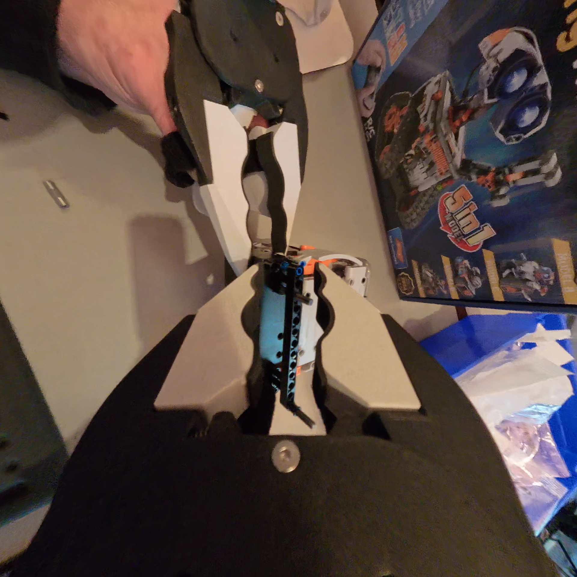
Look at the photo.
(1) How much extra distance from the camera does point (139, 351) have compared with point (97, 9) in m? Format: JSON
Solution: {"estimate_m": 0.106}
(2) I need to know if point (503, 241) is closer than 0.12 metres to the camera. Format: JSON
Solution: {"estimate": false}
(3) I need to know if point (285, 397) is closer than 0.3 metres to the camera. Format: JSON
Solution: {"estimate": true}
